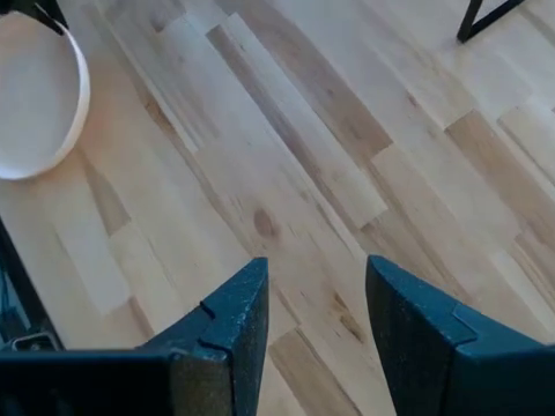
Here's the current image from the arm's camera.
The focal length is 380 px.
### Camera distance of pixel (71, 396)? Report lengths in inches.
1.4 inches

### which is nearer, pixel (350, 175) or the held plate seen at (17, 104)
pixel (350, 175)

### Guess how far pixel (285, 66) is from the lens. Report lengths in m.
0.405 meters

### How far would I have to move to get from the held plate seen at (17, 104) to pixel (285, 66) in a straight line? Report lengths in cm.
33.0 centimeters

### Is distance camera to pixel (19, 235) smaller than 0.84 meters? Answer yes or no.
yes

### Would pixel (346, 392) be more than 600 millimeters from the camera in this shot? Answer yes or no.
no

